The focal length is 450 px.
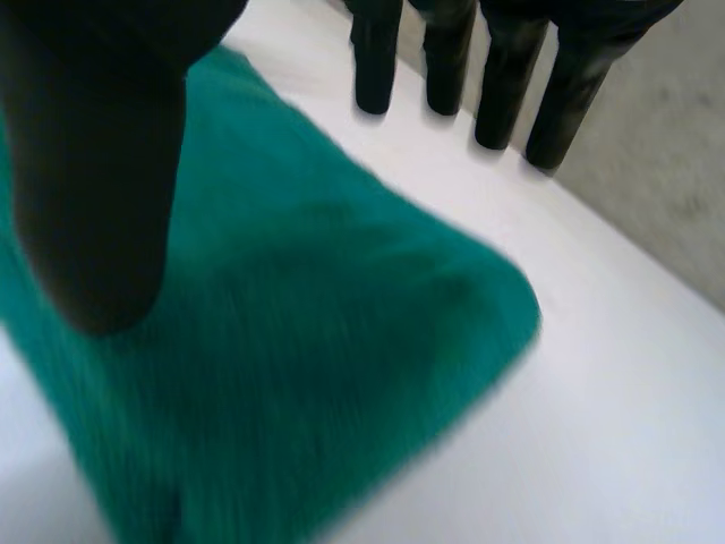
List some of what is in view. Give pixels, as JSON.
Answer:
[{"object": "towel", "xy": [295, 374]}]

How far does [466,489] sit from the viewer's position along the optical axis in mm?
189

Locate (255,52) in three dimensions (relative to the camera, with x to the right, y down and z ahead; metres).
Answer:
(-0.098, -0.205, 0.422)

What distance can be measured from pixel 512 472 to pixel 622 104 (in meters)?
0.53

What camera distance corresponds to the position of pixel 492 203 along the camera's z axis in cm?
41.4

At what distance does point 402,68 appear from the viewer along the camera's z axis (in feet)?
2.25

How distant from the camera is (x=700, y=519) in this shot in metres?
0.23

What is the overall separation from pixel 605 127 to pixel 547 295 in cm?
36.8

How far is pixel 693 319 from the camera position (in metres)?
0.45

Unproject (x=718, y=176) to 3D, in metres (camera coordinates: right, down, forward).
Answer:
(0.414, -0.106, 0.507)

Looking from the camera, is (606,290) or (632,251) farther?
(632,251)

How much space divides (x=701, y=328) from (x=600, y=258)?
118mm

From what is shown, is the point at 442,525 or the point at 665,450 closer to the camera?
the point at 442,525

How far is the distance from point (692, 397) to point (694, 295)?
0.898ft

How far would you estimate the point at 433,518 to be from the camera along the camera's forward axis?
0.18m

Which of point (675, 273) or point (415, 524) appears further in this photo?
point (675, 273)

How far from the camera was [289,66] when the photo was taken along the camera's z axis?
0.43 meters

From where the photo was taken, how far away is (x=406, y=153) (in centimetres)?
40.2
